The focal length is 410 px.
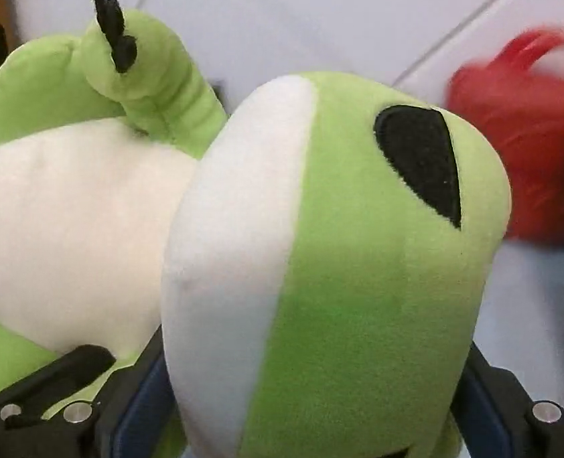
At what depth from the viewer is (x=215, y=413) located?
0.258ft

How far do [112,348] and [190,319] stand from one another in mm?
54

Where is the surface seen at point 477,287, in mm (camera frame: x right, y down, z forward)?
(39, 12, 75)

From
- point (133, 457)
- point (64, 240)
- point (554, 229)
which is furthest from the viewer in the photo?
point (554, 229)

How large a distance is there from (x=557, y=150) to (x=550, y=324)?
0.21 m

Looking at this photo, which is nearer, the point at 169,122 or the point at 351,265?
the point at 351,265

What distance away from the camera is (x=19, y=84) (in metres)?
0.11

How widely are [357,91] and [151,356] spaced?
0.242ft

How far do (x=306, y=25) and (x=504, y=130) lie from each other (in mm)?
327

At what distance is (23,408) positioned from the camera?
0.09 metres

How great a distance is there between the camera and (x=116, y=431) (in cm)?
6.7

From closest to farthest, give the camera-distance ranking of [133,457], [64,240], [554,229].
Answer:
1. [133,457]
2. [64,240]
3. [554,229]

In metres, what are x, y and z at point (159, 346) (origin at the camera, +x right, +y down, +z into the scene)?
(-0.028, 0.027, 0.090)

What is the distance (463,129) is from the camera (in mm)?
83

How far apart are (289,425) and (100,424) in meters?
0.04

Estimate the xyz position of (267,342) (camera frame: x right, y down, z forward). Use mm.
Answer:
(-3, 20, 72)

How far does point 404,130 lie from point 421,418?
0.199 ft

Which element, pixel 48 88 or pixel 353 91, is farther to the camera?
pixel 48 88

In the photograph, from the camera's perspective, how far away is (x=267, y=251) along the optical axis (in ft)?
0.23

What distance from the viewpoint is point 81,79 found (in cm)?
10.9

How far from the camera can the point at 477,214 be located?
0.07 meters

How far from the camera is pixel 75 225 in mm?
109

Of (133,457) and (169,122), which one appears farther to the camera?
(169,122)
